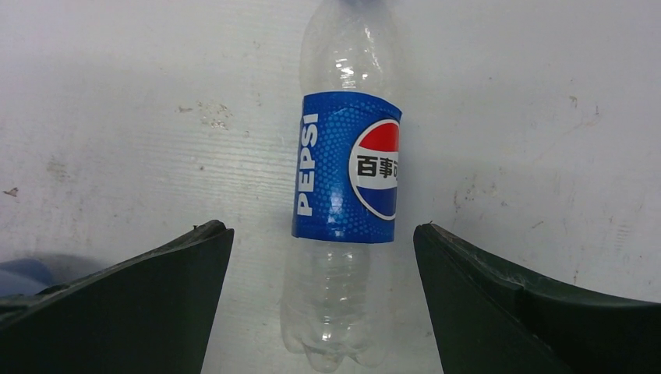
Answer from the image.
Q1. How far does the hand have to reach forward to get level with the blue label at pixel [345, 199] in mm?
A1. ~22 millimetres

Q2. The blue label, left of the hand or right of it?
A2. Right

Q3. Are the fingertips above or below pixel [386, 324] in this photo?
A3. Above

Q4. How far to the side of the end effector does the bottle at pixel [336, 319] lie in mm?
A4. Right by 9 millimetres

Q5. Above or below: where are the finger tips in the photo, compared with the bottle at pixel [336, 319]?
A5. Above

